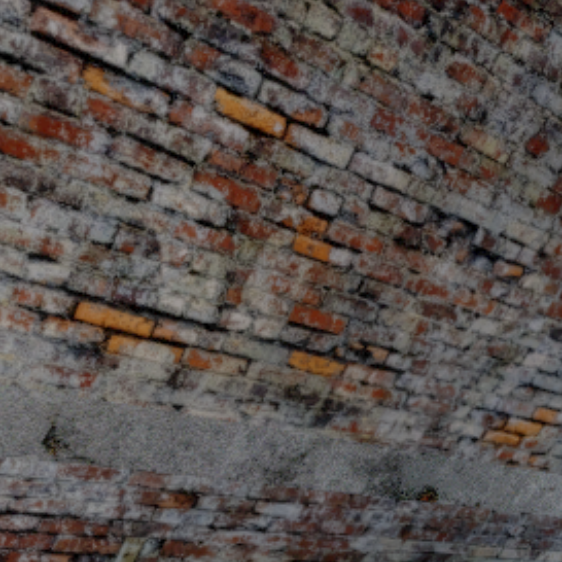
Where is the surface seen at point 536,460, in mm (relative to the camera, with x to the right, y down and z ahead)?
(1494, 1073, 4002)

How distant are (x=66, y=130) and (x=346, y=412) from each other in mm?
1826

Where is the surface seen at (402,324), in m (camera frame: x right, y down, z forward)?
(0.54, 0.21, 3.08)

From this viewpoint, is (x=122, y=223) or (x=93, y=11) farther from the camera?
(x=122, y=223)

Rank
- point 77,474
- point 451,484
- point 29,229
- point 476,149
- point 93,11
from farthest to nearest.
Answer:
point 451,484 > point 476,149 > point 77,474 > point 29,229 > point 93,11

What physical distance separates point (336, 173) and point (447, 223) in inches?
25.4

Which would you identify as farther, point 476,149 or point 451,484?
point 451,484

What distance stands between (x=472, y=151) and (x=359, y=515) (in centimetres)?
192

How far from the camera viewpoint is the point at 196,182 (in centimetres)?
235

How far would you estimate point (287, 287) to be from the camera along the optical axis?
2701mm

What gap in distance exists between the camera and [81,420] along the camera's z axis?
2493mm

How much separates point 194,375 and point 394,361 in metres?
1.01

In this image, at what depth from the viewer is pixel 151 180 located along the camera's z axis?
7.43 ft

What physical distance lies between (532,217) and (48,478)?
8.00 ft

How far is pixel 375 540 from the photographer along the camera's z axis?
11.9ft

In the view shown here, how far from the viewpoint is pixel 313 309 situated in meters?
2.81

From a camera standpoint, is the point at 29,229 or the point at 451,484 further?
the point at 451,484

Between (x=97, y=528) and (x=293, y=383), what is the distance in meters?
1.05

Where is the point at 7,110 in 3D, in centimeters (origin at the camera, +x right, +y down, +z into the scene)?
(-84, -52, 197)

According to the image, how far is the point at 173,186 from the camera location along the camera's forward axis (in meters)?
2.31

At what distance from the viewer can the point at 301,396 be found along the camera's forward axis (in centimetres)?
296

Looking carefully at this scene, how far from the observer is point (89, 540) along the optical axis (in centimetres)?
273

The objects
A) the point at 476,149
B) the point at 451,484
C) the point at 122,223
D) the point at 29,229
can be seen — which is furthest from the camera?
the point at 451,484
